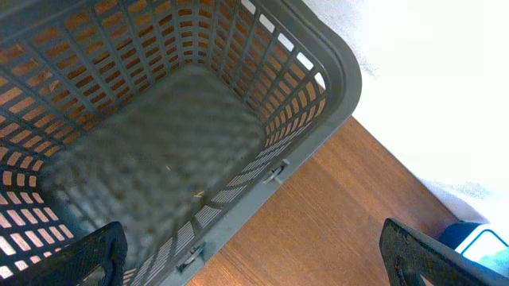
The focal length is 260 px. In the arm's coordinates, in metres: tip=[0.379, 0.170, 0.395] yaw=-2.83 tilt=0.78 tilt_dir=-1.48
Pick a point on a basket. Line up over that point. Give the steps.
Basket: pixel (176, 98)
Where the gripper would land: (221, 227)
Offset right in the image ≈ -0.075 m
Offset up in the image ≈ 0.229 m
Image right, in the arm's axes = (cos(yaw), sin(yaw)) = (cos(-2.83), sin(-2.83)) = (-0.952, -0.307)
Image up, in the arm's axes = (-sin(yaw), cos(yaw)) = (0.307, -0.952)
Move = offset right · image right + offset up · image up = -0.075 · (-0.952, -0.307) + 0.229 · (0.307, -0.952) = (0.142, -0.195) m
New position = tip + move = (0.379, 0.170) + (0.142, -0.195) = (0.521, -0.025) m
Length of the move = √(0.142² + (-0.195)²) = 0.241 m
Lined up before moving (within 0.02 m)? 0.241 ≥ 0.02, so no
